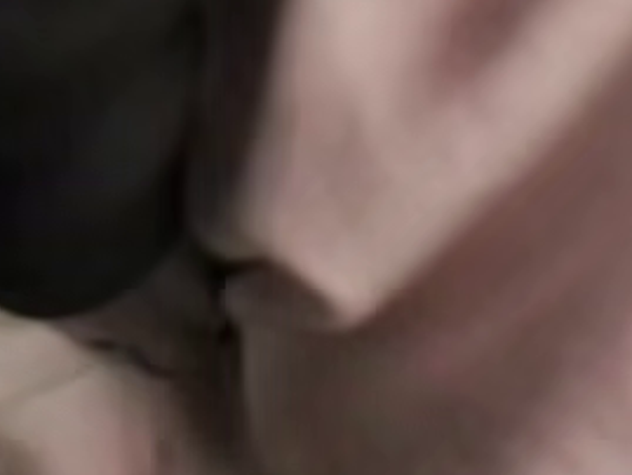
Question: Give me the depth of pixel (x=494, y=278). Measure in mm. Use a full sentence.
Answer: Pixel (x=494, y=278) appears at a camera distance of 72 mm.

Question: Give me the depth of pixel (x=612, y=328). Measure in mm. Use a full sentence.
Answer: Pixel (x=612, y=328) appears at a camera distance of 68 mm.

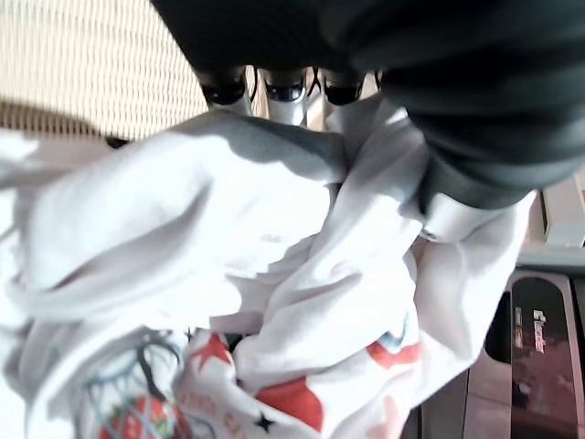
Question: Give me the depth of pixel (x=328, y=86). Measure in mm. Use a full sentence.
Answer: Pixel (x=328, y=86) appears at a camera distance of 116 mm.

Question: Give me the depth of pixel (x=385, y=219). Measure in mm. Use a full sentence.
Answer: Pixel (x=385, y=219) appears at a camera distance of 106 mm.

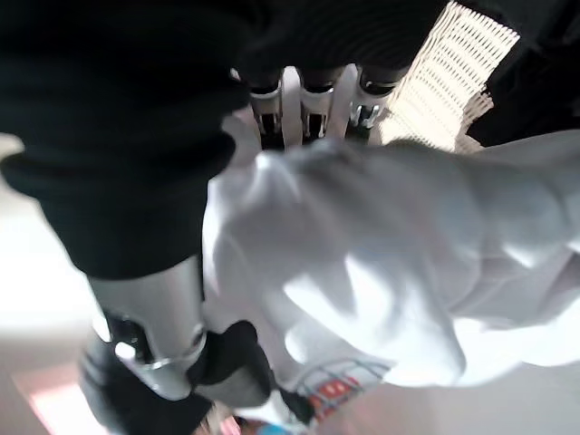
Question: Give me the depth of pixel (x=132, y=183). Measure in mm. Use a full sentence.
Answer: Pixel (x=132, y=183) appears at a camera distance of 72 mm.

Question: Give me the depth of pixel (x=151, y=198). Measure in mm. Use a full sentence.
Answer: Pixel (x=151, y=198) appears at a camera distance of 76 mm.

